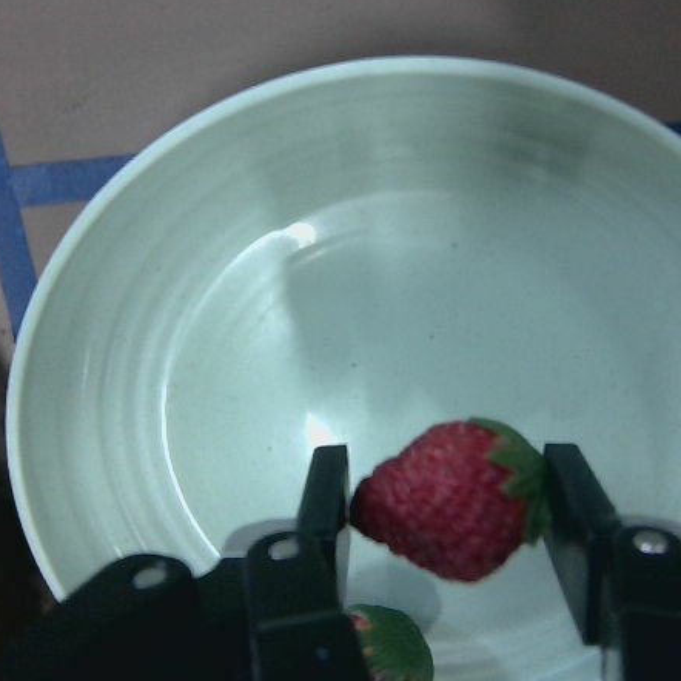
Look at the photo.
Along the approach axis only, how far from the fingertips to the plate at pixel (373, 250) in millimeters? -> 25 mm.
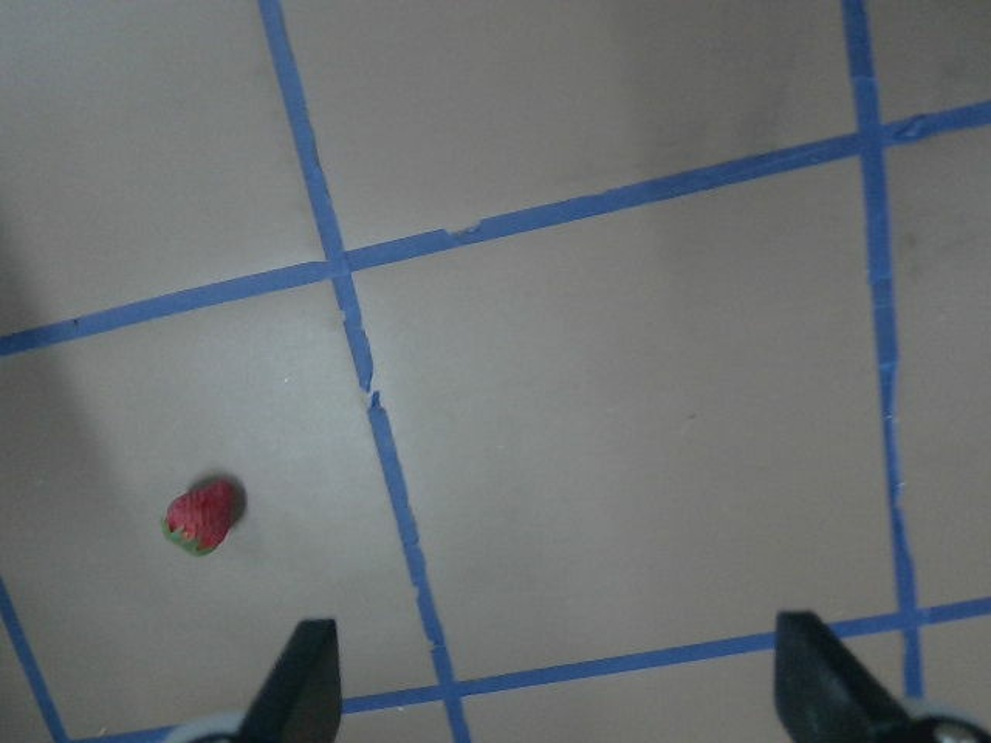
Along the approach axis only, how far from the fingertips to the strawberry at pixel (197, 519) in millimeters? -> 188 mm.
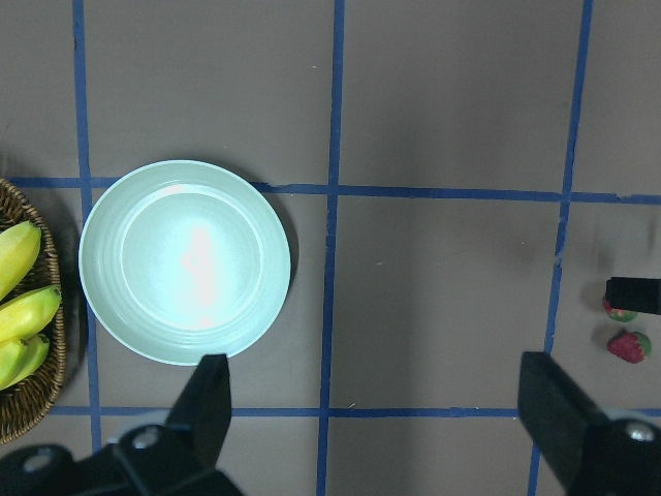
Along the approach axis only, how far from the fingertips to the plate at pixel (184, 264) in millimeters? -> 306 mm.
